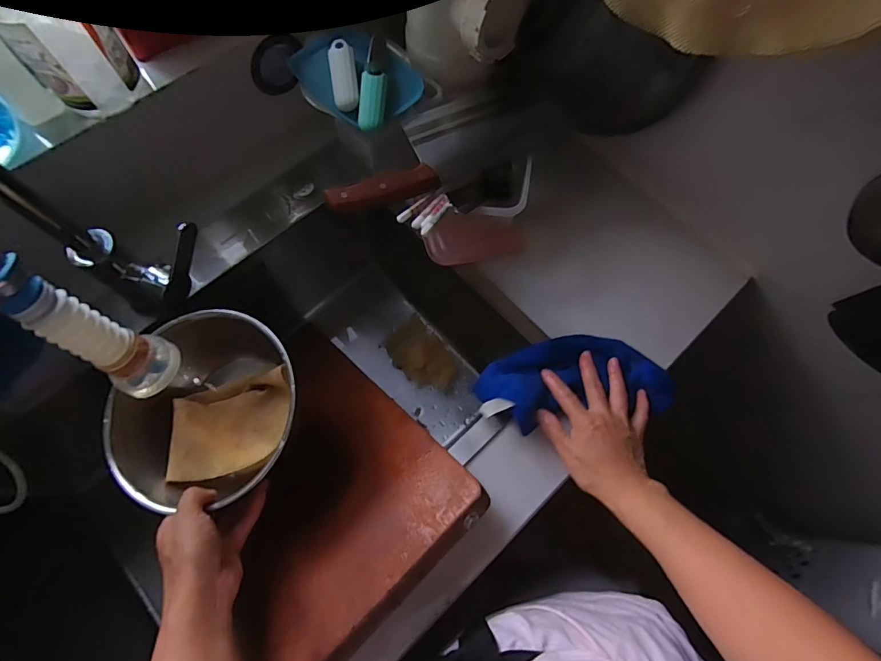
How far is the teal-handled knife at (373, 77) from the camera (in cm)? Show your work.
Edge pixels: (378, 36), (370, 130)
Real size across the line of sight ~ 11.0 cm
Size in pixels = sqrt((378 - 370)**2 + (130 - 36)**2) = 94 px
Focal length ~ 450 px
Distance = focal length * real size / size in pixels = 450 * 11.0 / 94 = 52.7 cm
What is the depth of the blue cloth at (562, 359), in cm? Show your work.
Edge pixels: (480, 402), (667, 371)
Real size across the line of sight ~ 21.8 cm
Size in pixels = sqrt((667 - 480)**2 + (402 - 371)**2) = 190 px
Distance = focal length * real size / size in pixels = 450 * 21.8 / 190 = 51.6 cm
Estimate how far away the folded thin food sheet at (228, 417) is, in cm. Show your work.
Edge pixels: (169, 447), (291, 407)
Real size across the line of sight ~ 13.5 cm
Size in pixels = sqrt((291 - 169)**2 + (447 - 407)**2) = 128 px
Distance = focal length * real size / size in pixels = 450 * 13.5 / 128 = 47.5 cm
